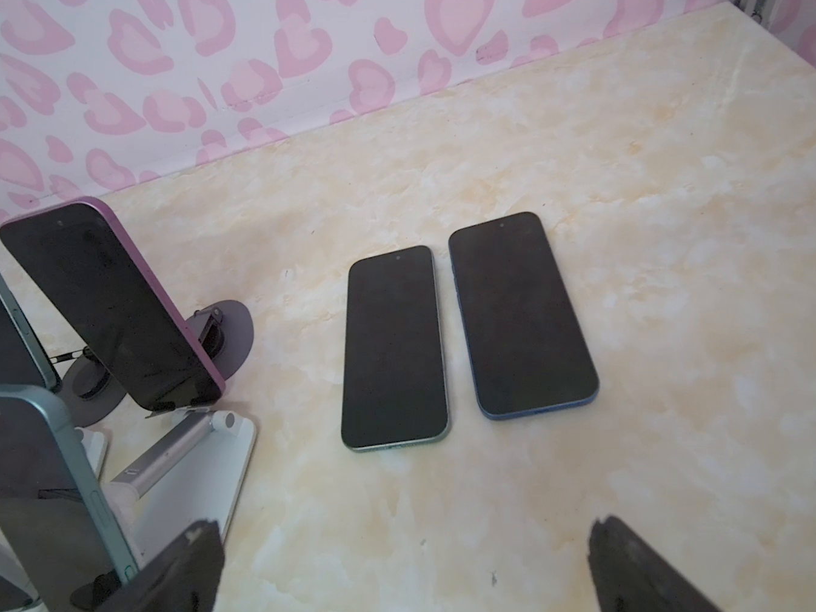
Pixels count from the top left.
Operator: Someone behind the camera is looking at the purple phone @ (72, 246). Which way should they turn their head to see the blue-edged phone @ (533, 367), right or left?
Robot: Right.
Operator: Suppose the purple phone @ (72, 246) leans over sideways onto the blue-edged phone @ (533, 367). Which side of the purple phone @ (72, 246) should be propped, left or right, camera's view?
Robot: Right.
Operator: Printing this photo line by line beginning at the top, would the purple phone @ (72, 246) start printing later than the blue-edged phone @ (533, 367)?
Robot: No.
